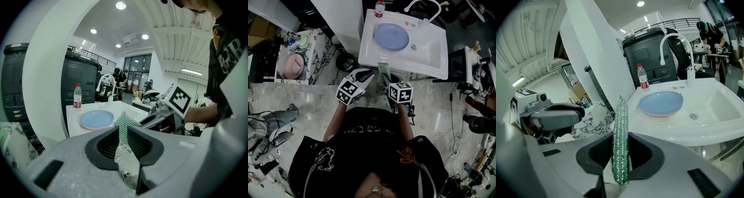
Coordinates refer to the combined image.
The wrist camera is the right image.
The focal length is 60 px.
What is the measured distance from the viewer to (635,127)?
27.7 centimetres

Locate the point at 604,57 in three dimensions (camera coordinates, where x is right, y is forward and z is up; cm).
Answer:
(-10.9, 39.5, 28.8)

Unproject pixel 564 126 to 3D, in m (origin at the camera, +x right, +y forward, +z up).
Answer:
(-0.098, 0.087, -0.048)

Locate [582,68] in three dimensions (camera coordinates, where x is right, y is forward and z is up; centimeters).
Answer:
(-74.7, 108.3, 60.6)

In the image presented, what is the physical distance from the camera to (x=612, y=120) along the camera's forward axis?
799mm

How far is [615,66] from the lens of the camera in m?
0.438

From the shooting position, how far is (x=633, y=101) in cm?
44.7

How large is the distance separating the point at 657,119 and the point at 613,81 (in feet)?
1.269

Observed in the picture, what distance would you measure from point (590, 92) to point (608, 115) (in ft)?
2.583

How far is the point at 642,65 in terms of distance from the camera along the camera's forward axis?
67.7 cm

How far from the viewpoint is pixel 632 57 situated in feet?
2.207

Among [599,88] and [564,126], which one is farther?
[599,88]

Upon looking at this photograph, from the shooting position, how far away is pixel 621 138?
0.274 feet

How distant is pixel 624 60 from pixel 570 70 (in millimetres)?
2068

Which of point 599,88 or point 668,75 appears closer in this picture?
point 668,75

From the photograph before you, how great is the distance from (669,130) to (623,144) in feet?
0.732

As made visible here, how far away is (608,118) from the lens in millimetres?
746

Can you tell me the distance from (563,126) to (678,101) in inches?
18.20

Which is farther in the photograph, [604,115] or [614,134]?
[604,115]

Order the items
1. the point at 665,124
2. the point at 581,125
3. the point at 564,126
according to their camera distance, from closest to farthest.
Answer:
the point at 564,126 → the point at 665,124 → the point at 581,125

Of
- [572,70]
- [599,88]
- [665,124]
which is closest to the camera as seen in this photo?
[665,124]

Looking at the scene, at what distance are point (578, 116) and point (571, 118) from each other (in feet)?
0.042

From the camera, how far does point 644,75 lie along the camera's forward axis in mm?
444
